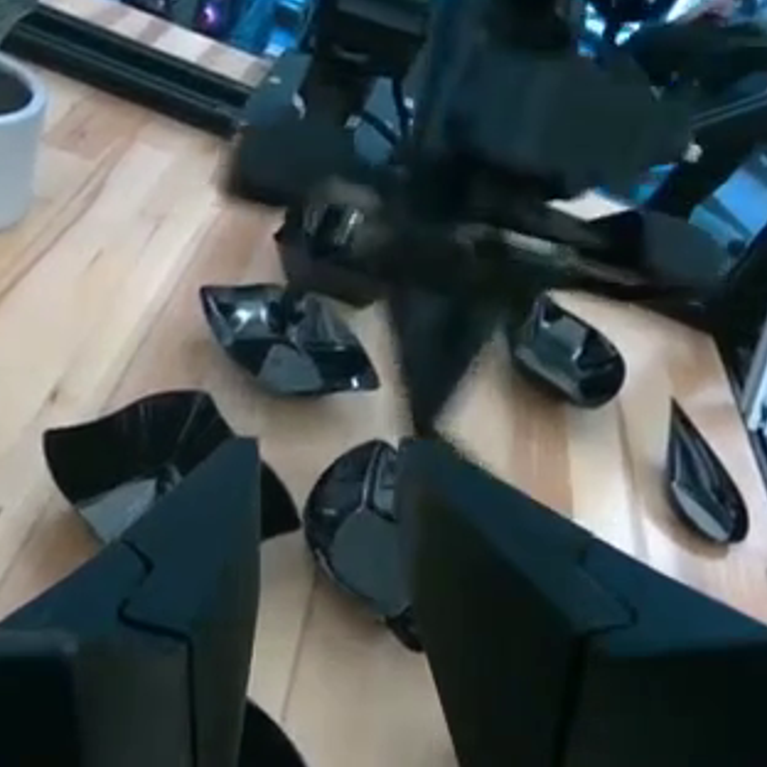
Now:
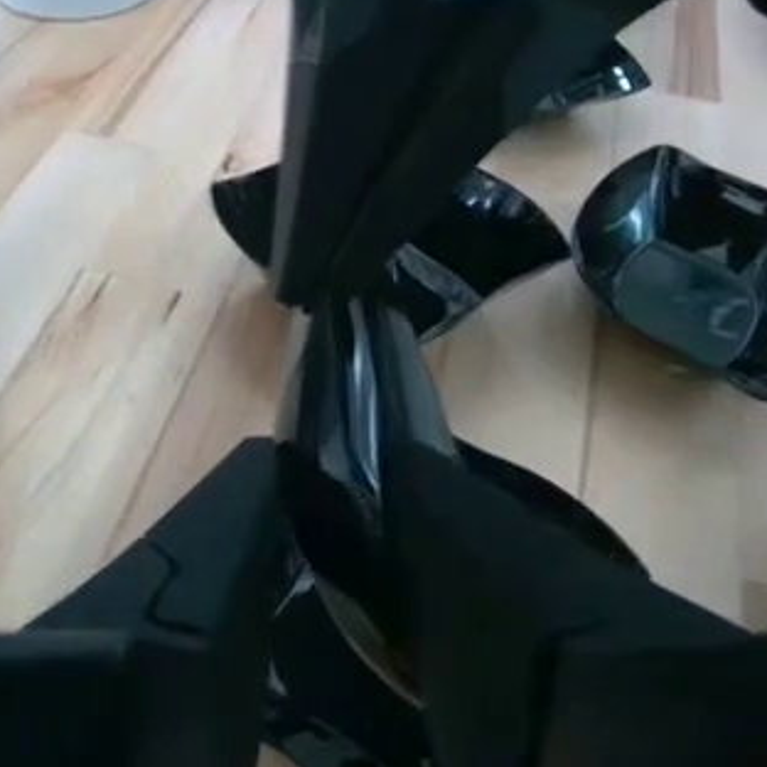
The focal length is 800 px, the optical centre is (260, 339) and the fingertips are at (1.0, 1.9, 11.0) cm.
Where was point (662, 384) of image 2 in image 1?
[352, 633]
